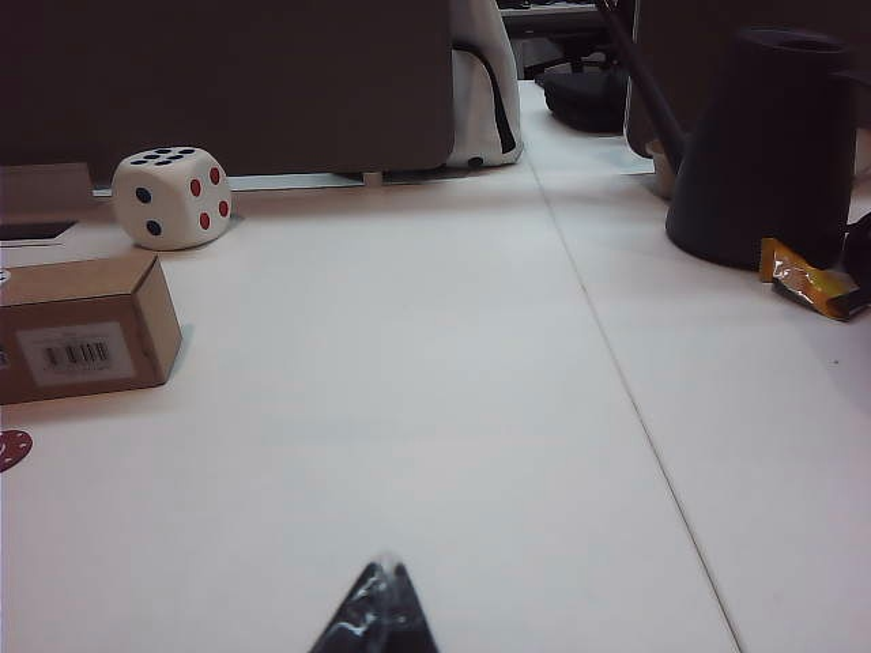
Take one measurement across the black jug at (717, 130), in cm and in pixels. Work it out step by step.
Actual span ≈ 17.0 cm
Edge pixels: (698, 256), (732, 40)
Span in pixels = √((732 − 698)² + (256 − 40)²) = 219 px
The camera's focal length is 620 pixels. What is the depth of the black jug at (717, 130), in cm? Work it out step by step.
Depth = focal length × actual span / span in pixels = 620 × 17.0 / 219 = 48.1 cm
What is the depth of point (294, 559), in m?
0.277
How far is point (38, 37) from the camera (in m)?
0.656
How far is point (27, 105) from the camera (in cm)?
69.3
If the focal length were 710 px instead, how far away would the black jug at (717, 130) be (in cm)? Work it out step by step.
Depth = focal length × actual span / span in pixels = 710 × 17.0 / 219 = 55.1 cm
